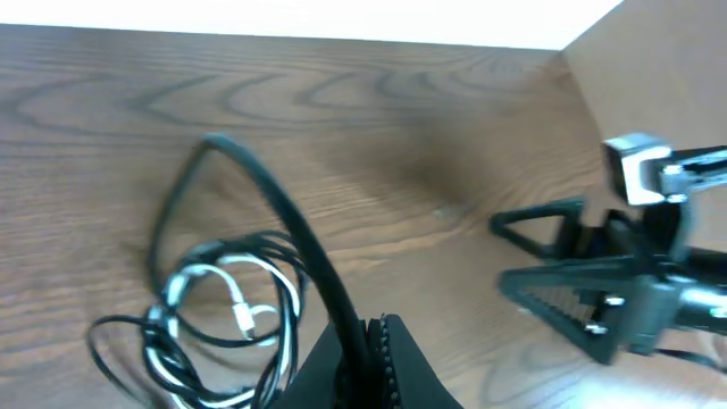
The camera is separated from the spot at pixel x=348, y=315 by 8.3 cm.
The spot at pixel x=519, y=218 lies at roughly 31.7 cm from the camera.
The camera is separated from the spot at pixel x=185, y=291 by 37.3 cm.
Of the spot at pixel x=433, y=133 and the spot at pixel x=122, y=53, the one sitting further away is the spot at pixel x=433, y=133.
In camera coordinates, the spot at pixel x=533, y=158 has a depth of 70.2 cm.
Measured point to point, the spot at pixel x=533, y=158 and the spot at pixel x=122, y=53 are 66.9 cm apart.
